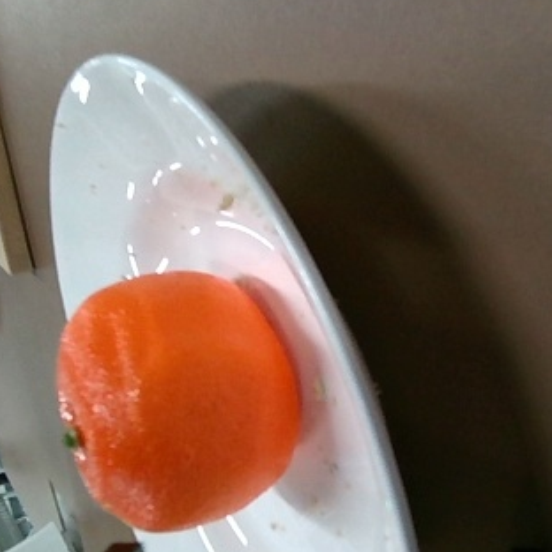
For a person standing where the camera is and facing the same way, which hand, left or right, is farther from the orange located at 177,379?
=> Right
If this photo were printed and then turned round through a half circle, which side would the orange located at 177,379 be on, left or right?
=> Right
